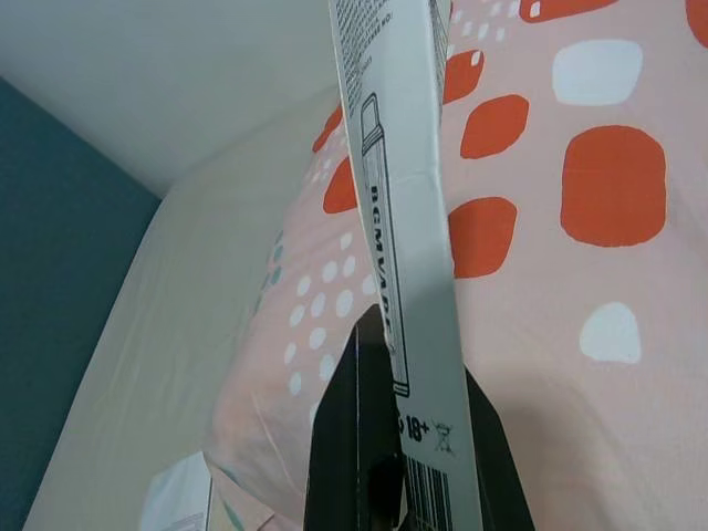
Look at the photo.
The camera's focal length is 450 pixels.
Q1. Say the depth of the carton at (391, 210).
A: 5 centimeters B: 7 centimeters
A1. B: 7 centimeters

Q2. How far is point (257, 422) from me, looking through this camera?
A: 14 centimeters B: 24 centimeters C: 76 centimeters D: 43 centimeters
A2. B: 24 centimeters

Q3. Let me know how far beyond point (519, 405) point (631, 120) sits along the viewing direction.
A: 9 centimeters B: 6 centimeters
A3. B: 6 centimeters

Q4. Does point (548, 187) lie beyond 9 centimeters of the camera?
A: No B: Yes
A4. B: Yes

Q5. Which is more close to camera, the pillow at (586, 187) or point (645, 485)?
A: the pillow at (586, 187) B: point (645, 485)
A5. B: point (645, 485)

